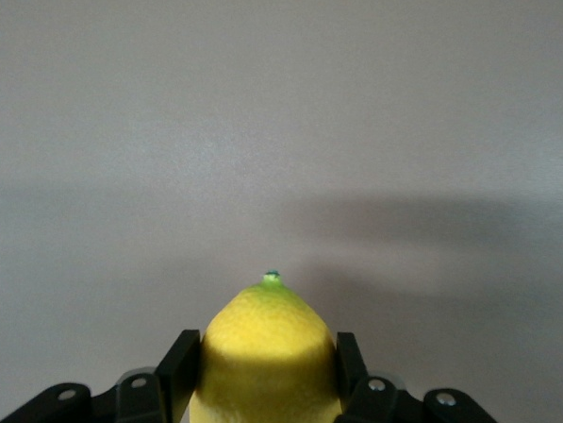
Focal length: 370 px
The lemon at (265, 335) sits 0.14 m from the camera.
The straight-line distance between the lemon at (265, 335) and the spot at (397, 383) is 0.15 m.
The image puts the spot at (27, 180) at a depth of 0.27 m.
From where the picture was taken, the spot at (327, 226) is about 0.25 m away.
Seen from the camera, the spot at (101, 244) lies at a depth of 0.27 m.
